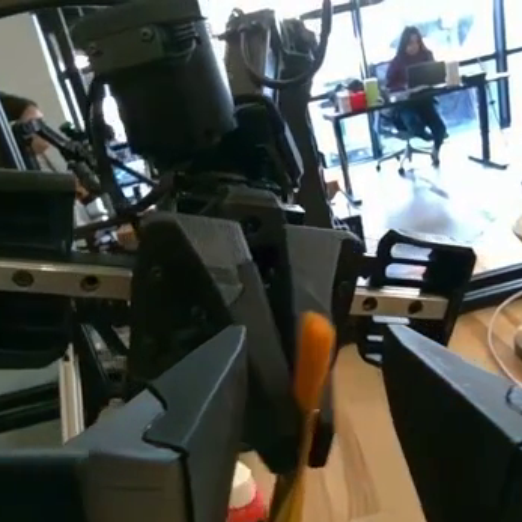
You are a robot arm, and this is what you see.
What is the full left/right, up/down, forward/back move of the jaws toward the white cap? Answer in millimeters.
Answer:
Left 33 millimetres; down 233 millimetres; forward 190 millimetres
